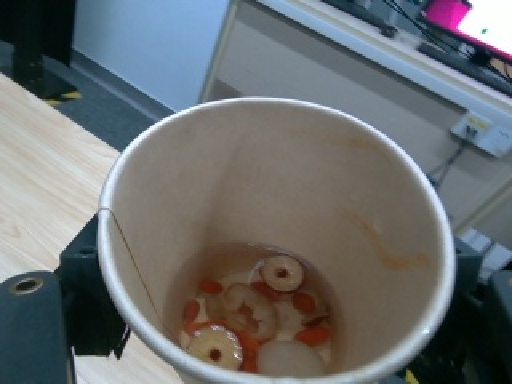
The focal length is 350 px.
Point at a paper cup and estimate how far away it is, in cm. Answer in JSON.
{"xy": [277, 240], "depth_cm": 14.2}
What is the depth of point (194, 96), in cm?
159.0
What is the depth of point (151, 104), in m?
1.701
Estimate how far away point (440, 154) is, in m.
1.225
